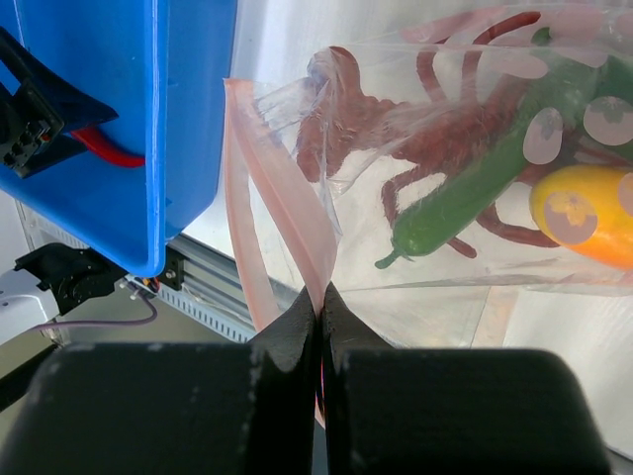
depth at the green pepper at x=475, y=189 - 28.8 centimeters.
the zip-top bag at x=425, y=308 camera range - 39.8 centimeters.
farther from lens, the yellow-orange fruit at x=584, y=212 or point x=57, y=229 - Point x=57, y=229.
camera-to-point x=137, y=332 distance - 72.6 centimeters.
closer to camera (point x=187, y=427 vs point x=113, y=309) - Point x=187, y=427.
